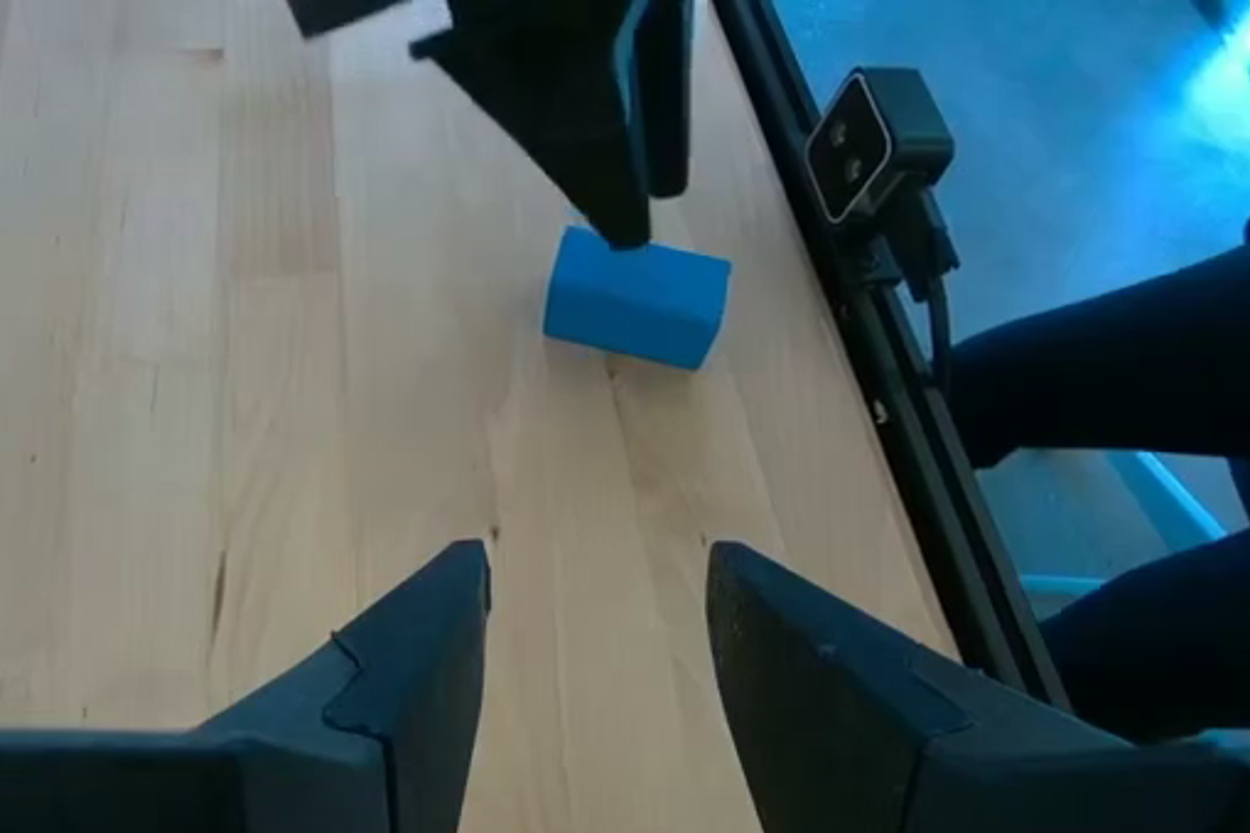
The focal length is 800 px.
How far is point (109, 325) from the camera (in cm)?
29.2
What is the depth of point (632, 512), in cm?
27.7
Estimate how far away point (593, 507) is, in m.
0.28
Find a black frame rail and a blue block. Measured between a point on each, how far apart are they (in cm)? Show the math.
Black frame rail: at (988, 613), depth ≈ 26.5 cm
Blue block: at (639, 298), depth ≈ 28.1 cm
Difference across the image ≈ 15.8 cm
Depth difference = 28.1 - 26.5 = 1.6 cm
Distance = √(difference across the image² + depth difference²) = √(15.8² + 1.6²) = 15.9 cm
